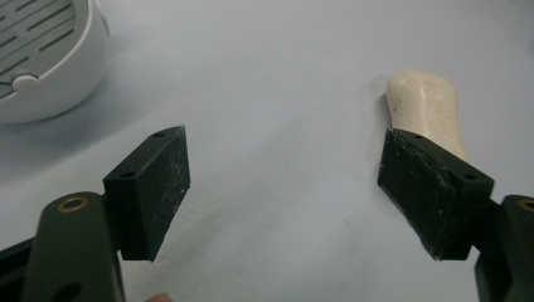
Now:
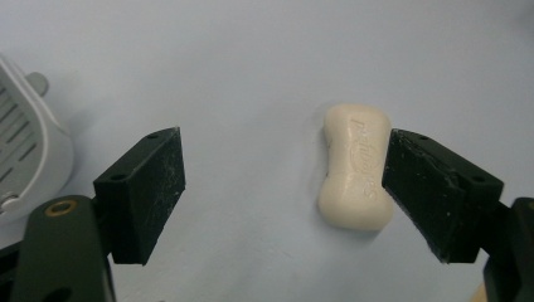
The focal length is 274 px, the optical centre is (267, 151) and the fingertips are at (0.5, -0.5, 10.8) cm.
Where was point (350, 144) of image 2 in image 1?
[425, 103]
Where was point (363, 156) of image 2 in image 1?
[439, 117]
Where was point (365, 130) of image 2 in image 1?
[439, 92]
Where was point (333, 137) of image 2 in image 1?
[401, 98]
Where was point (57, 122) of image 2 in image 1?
[103, 13]
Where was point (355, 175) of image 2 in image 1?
[434, 133]
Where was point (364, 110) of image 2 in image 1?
[435, 74]
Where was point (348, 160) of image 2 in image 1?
[424, 118]
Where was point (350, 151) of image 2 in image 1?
[425, 110]
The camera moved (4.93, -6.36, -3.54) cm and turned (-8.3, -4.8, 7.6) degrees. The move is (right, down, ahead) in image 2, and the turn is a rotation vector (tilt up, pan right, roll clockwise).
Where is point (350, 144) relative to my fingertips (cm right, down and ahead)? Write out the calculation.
Same point in image 1: (425, 103)
Lens distortion: small
Without the rotation = (425, 103) rotated by (8.3, 4.8, -7.6) degrees = (454, 32)
Parallax in y = 32 − 144 = -112 px
Pixels from centre = 32 − 151 = -119 px
Depth = (focal length × move down − pixels from centre × move ahead) / parallax = (274 × (-6.36) − (-119) × (-3.54)) / (-112) = (-1742.64 − 421.26) / (-112) = -2163.9 / (-112) = 19.3 cm
Right of the camera = (x − centre x) × depth / focal length = (350 − 267) × 19.3 / 274 = 5.8 cm
Down from the camera = (y − centre y) × depth / focal length = (144 − 151) × 19.3 / 274 = -0.5 cm
From the fingertips = (right, down, depth) − fingertips = (5.8, -0.5, 19.3) − (0.5, -0.5, 10.8) = (5.3, 0.0, 8.5) cm
Between the fingers? no
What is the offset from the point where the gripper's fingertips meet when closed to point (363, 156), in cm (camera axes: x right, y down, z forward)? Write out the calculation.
Same point in image 1: (439, 117)
Lens distortion: small
Without the rotation = (439, 117) rotated by (8.3, 4.8, -7.6) degrees = (471, 46)
Parallax in y = 46 − 156 = -110 px
Pixels from centre = 46 − 151 = -105 px
Depth = (focal length × move down − pixels from centre × move ahead) / parallax = (274 × (-6.36) − (-105) × (-3.54)) / (-110) = (-1742.64 − 371.7) / (-110) = -2114.34 / (-110) = 19.2 cm
Right of the camera = (x − centre x) × depth / focal length = (363 − 267) × 19.2 / 274 = 6.7 cm
Down from the camera = (y − centre y) × depth / focal length = (156 − 151) × 19.2 / 274 = 0.4 cm
From the fingertips = (right, down, depth) − fingertips = (6.7, 0.4, 19.2) − (0.5, -0.5, 10.8) = (6.2, 0.9, 8.4) cm
Between the fingers? no
